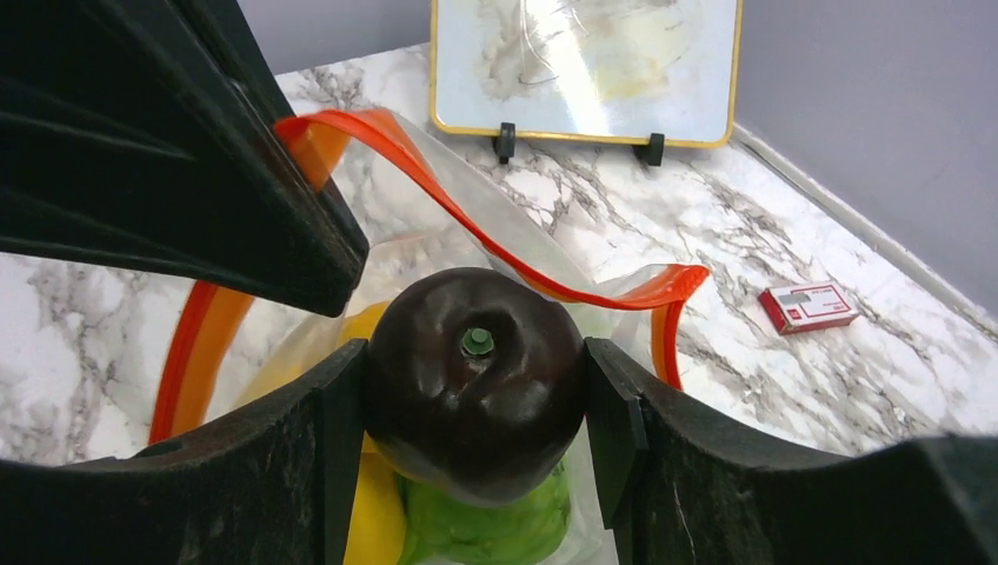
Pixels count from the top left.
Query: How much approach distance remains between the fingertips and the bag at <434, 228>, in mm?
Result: ~230 millimeters
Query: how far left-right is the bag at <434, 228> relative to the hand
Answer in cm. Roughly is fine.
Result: Left by 5 centimeters
